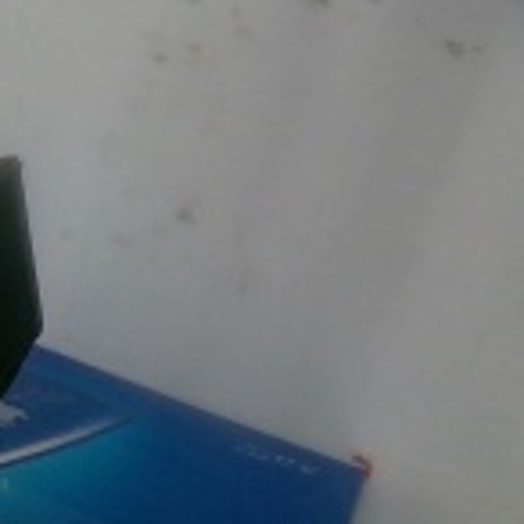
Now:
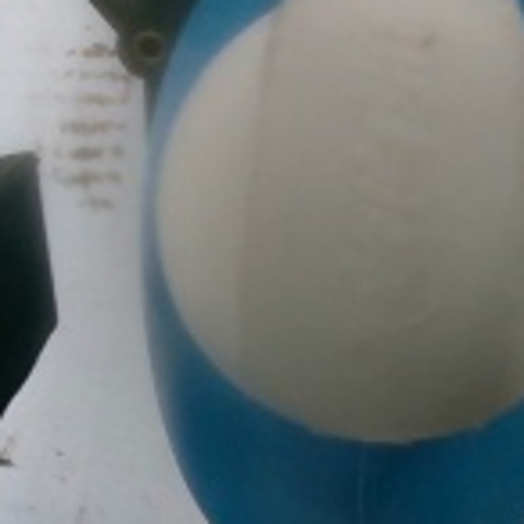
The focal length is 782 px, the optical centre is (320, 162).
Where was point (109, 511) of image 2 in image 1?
[273, 277]
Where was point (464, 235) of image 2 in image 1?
out of view
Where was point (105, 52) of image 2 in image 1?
out of view
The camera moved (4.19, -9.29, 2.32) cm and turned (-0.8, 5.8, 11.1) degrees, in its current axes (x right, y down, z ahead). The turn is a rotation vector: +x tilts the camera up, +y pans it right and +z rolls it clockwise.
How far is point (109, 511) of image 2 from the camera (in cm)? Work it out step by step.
Match in image 1: (273, 277)
Lens distortion: small
Without the rotation = (273, 277) rotated by (0.8, -5.8, -11.1) degrees = (216, 282)
Parallax in y = 282 - 511 = -229 px
Pixels from centre = 282 - 162 = 120 px
Depth = (focal length · move down - pixels from centre · move ahead) / parallax = (782 · (-9.29) - 120 · 2.32) / (-229) = (-7264.78 - 278.4) / (-229) = -7543.18 / (-229) = 32.9 cm
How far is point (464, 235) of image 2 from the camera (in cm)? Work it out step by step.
Match in image 1: out of view, so can't triangulate
Estimated depth ≈ 4.9 cm
